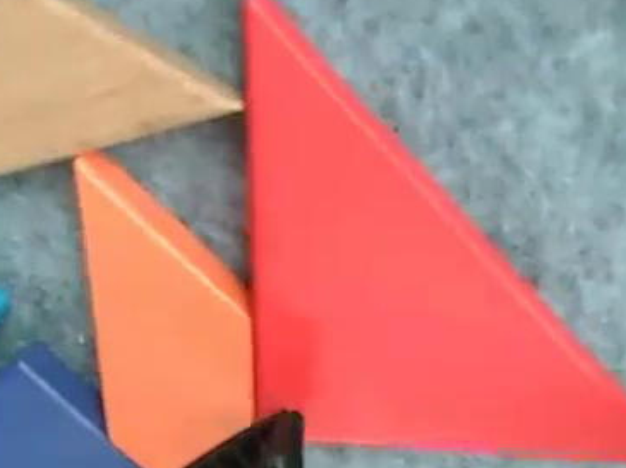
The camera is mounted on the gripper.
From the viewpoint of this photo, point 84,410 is 13 cm away.
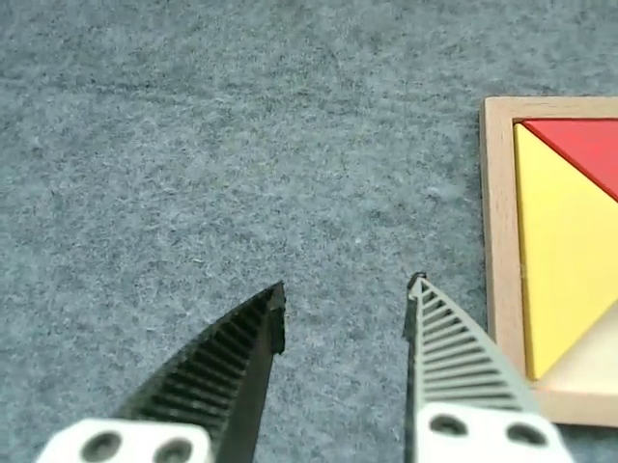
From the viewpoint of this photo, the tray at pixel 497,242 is 16 cm away.
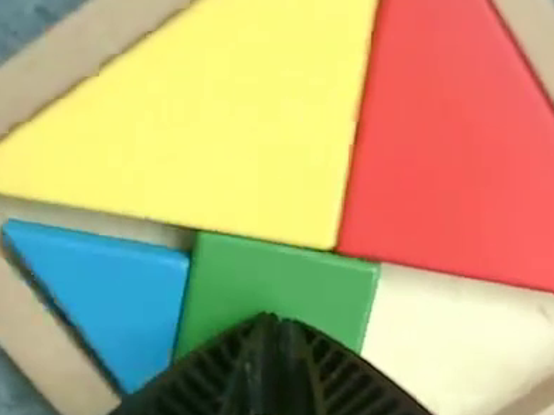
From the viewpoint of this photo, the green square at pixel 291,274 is 12 cm away.
